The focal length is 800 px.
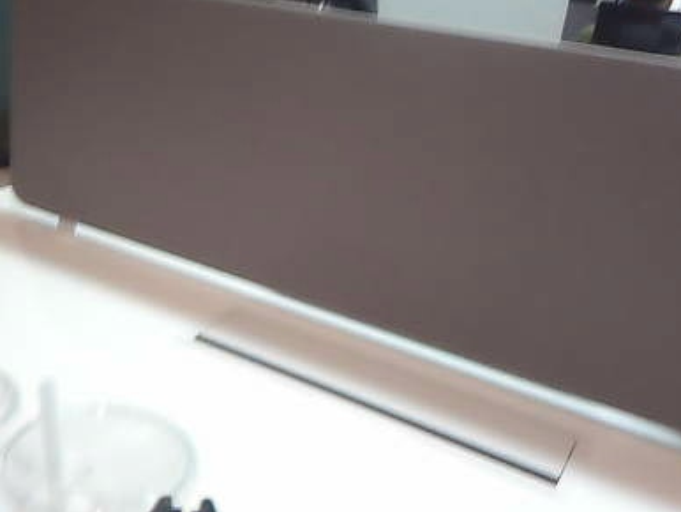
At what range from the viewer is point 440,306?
83.9 cm

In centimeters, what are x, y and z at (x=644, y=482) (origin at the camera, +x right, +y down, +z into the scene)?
(25.5, 19.1, 72.1)

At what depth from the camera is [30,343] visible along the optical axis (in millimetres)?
768

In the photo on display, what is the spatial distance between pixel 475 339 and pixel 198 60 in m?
0.422

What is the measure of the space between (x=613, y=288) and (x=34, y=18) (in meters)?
0.739

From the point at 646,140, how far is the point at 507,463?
297 millimetres

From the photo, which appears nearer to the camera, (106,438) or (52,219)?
(106,438)

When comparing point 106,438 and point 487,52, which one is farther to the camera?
point 487,52

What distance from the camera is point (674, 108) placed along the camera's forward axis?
2.242 feet

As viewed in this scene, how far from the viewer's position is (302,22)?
2.638 ft

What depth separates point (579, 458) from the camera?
0.740 metres

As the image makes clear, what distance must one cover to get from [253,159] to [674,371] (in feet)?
1.516

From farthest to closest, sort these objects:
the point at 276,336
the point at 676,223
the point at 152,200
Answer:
the point at 152,200 > the point at 276,336 > the point at 676,223

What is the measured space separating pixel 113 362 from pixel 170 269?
24.7 cm

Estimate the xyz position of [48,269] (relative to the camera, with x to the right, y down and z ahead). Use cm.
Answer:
(-35.0, 1.6, 93.7)

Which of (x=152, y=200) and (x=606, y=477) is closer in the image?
(x=606, y=477)

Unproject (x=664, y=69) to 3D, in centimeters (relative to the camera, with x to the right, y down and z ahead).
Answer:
(26.2, -15.2, 67.8)

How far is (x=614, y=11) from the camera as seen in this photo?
9.259ft

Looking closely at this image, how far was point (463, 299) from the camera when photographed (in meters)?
0.823

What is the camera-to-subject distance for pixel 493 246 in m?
0.791

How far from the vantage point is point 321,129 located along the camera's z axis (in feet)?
2.728

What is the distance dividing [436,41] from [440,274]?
230mm

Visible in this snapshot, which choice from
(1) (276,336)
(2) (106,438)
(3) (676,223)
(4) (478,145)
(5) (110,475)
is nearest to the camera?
(5) (110,475)
